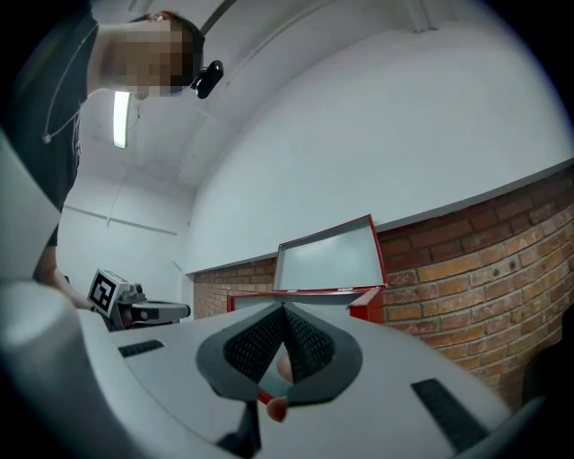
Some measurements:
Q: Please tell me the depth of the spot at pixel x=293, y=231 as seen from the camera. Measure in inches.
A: about 21.8 inches
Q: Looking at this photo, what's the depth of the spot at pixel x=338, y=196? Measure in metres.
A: about 0.451 metres
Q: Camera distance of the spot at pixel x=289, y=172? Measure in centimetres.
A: about 66.2 centimetres
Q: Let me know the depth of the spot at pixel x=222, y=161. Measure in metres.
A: about 1.641 metres
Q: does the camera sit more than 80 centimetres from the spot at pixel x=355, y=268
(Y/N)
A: N
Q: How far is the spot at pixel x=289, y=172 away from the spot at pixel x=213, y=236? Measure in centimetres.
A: about 98.2 centimetres
